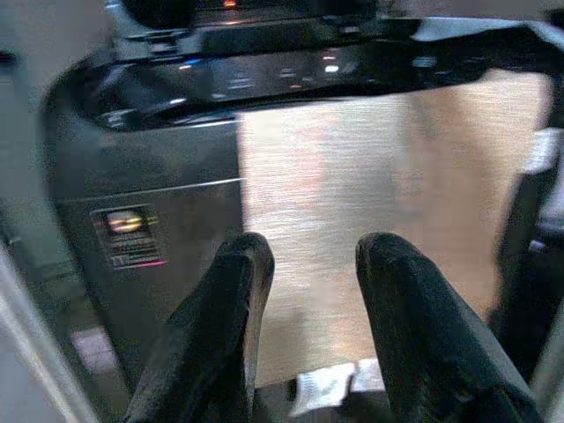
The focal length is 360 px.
The distance from the camera to the surface at <463, 40> is 480mm.
Seen from the camera, the surface at <493, 180> lies at a depth of 376mm.
In camera coordinates, the surface at <300, 352> has a depth of 385mm.
A string stretched from the surface at <300, 352> to the surface at <257, 320> would measure 332mm.
